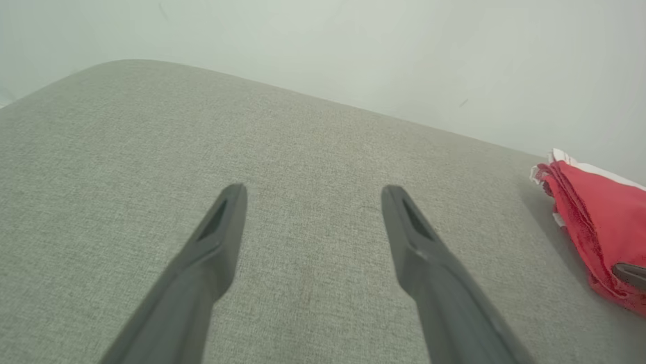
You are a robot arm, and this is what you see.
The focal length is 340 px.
**Question:** I want to know how far the garment located at (627, 226) is from the camera. Answer in cm.
**Answer:** About 28.5 centimeters from the camera.

**Question:** Identify the one closer to the camera: the point at (423, 235) or the point at (456, 326).
**Answer:** That's the point at (456, 326).

**Question:** camera to the point at (623, 170) distance pls
Answer in cm.
**Answer:** Roughly 71.4 centimeters from the viewpoint.

**Question:** Which sits closer to the camera, the point at (125, 272) or the point at (139, 321), in this frame?
**Answer:** It's the point at (139, 321).

**Question:** Farther one, the point at (53, 331) or the point at (227, 83)?
**Answer:** The point at (227, 83), it's more distant.

**Question:** how far the garment located at (627, 226) from the point at (125, 272)
Answer in cm.
**Answer:** Approximately 38.2 centimeters.

**Question:** Distance between the point at (623, 170) and the point at (423, 235) please
Answer in cm.
**Answer:** It comes to 86.6 centimeters.

**Question:** Estimate the true distance between the point at (456, 326) and the point at (53, 331). Answer in cm.
**Answer:** They're about 19.4 centimeters apart.

